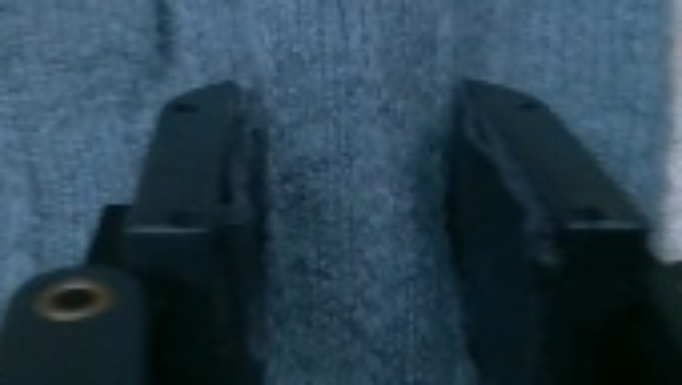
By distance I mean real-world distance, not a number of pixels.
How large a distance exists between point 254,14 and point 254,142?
0.017 m

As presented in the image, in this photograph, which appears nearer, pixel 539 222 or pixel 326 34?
pixel 539 222

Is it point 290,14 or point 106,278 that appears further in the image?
point 290,14

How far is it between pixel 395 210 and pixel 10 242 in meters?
0.043

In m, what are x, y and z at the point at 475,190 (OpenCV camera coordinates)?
(0.013, 0.000, 0.088)

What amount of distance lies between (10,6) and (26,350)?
5.7 cm

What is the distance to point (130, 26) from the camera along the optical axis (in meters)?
0.104

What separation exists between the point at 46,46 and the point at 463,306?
0.186 ft

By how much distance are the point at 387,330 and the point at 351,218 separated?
0.012 meters

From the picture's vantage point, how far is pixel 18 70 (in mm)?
100

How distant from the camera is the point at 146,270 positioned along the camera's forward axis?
0.229ft

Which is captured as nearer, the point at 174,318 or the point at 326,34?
the point at 174,318

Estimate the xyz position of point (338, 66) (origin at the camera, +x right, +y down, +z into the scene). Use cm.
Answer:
(0.0, -1.5, 10.0)

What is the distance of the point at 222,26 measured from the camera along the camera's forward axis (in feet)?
0.341

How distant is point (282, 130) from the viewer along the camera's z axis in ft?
0.323

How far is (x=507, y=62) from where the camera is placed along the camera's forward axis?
10.9cm

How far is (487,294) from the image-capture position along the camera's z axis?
0.086 m

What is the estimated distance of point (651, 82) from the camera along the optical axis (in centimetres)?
11.9

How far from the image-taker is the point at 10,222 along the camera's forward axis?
9.5 cm

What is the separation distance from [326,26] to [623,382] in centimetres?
5.0

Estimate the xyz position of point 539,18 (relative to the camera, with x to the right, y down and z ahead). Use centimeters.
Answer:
(2.5, -2.3, 11.2)
